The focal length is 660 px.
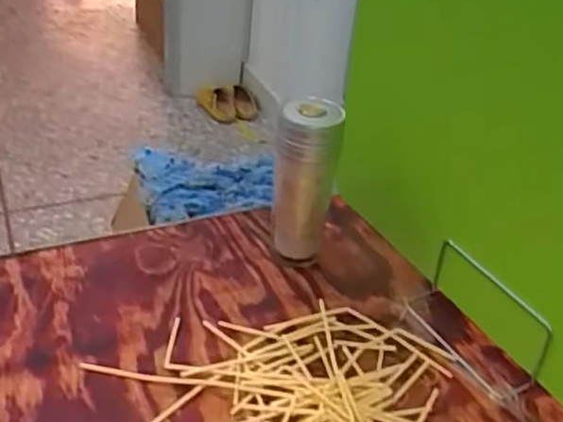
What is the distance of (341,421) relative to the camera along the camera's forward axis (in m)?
0.575

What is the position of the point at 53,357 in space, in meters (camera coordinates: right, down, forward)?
(-0.210, 0.135, 0.628)

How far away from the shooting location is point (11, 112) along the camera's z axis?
95.01 inches

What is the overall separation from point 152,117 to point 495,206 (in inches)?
70.94

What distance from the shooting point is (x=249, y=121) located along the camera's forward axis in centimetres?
224.7

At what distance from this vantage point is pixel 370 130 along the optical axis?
1.817 feet

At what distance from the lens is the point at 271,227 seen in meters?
0.796

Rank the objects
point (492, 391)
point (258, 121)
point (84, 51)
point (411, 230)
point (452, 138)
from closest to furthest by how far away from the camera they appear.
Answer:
point (452, 138) → point (492, 391) → point (411, 230) → point (258, 121) → point (84, 51)

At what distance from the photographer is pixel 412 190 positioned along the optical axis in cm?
63.2

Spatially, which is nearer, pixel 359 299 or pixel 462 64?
pixel 462 64

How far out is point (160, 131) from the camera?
7.406 feet

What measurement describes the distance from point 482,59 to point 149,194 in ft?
2.675

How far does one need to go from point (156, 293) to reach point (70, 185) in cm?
133.2

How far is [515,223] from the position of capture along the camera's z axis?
2.151 feet

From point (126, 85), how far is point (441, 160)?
2.008 meters

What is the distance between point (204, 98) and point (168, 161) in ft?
3.658

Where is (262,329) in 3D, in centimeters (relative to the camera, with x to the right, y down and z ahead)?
(-1.9, 11.7, 66.9)

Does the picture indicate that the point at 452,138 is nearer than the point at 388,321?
Yes

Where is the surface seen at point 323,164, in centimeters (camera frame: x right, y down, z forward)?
(4.3, -4.7, 67.0)

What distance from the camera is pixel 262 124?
2230mm

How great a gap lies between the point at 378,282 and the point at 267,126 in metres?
1.534

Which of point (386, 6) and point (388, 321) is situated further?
point (388, 321)

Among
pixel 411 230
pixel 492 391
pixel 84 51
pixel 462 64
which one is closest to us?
pixel 462 64
